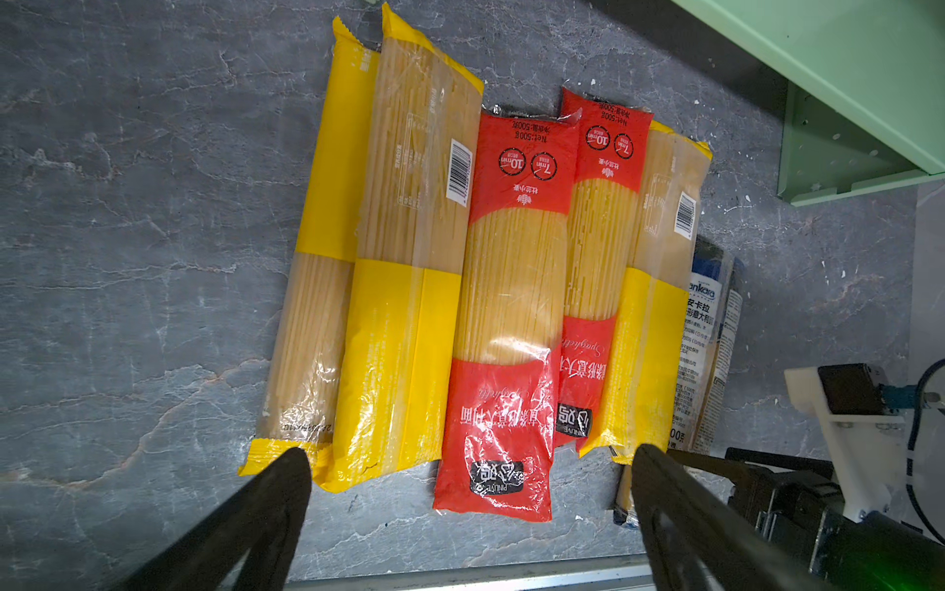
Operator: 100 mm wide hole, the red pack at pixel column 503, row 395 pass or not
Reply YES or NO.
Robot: YES
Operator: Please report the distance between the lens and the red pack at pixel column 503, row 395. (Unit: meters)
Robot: 0.235 m
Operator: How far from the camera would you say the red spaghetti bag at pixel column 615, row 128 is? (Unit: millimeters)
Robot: 282 mm
